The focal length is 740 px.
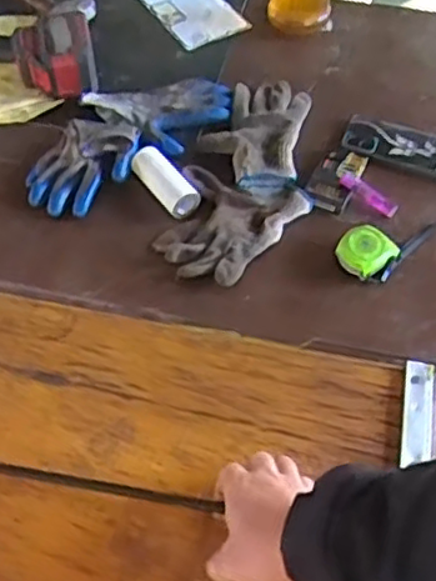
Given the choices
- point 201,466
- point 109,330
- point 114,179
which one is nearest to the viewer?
point 201,466

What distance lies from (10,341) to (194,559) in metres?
0.307

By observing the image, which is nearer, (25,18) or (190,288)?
(190,288)

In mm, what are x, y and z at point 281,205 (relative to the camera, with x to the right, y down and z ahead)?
(78, -104, 903)

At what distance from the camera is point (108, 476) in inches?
28.97

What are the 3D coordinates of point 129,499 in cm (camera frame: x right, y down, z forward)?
(-8.3, 19.4, 72.0)

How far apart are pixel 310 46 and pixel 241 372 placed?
586 millimetres

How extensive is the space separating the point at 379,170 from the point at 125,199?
0.328 metres

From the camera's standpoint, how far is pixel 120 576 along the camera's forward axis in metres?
0.694

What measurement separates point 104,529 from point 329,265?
386mm

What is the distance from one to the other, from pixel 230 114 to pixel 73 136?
0.714ft

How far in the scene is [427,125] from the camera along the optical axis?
1014 millimetres

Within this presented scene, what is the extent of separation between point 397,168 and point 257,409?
38.6 centimetres

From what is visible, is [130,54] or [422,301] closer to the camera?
[422,301]

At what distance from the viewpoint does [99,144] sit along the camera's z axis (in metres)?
0.942

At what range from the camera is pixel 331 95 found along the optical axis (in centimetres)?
103.1

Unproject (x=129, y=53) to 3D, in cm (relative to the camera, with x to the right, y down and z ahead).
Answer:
(-15.3, -40.7, 124.6)

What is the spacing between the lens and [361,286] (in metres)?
0.863

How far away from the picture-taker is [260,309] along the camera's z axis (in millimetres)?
839

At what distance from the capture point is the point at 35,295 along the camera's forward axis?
86.6 centimetres

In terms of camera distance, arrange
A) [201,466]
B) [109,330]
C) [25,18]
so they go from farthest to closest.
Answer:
[25,18]
[109,330]
[201,466]

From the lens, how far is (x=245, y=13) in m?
1.165
